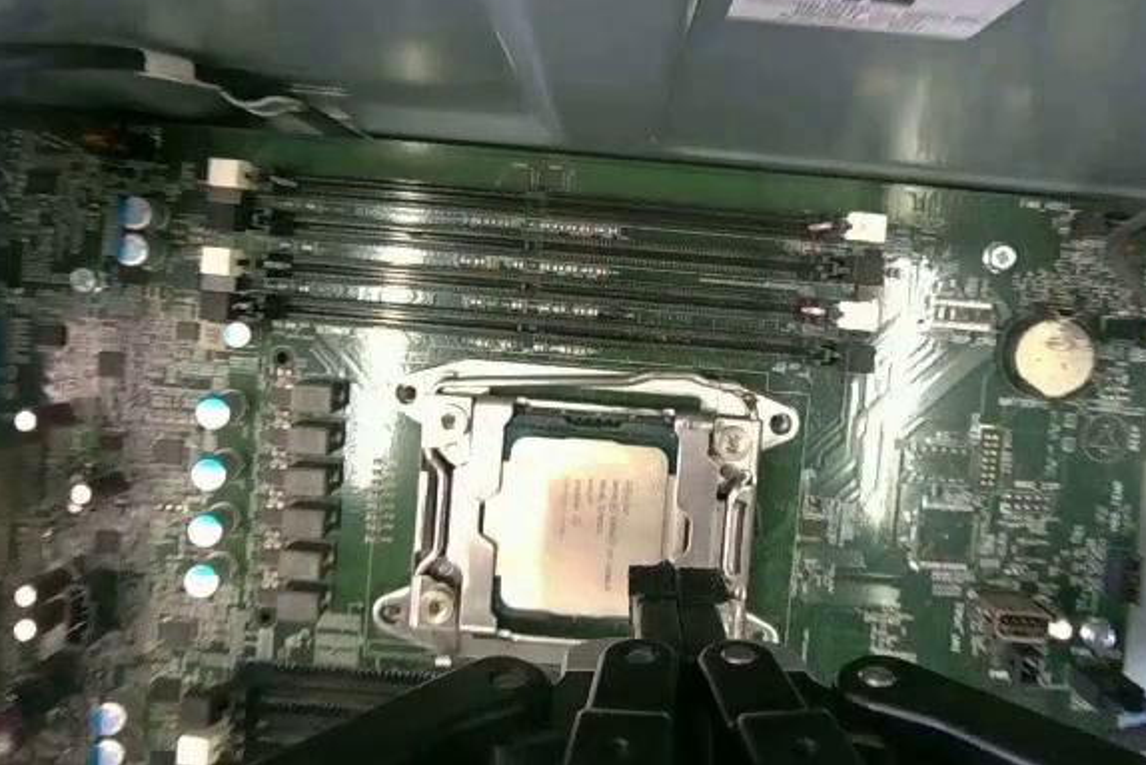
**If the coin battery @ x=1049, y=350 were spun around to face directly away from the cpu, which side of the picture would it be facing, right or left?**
right

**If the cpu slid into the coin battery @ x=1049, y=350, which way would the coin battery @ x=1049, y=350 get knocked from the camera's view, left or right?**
right

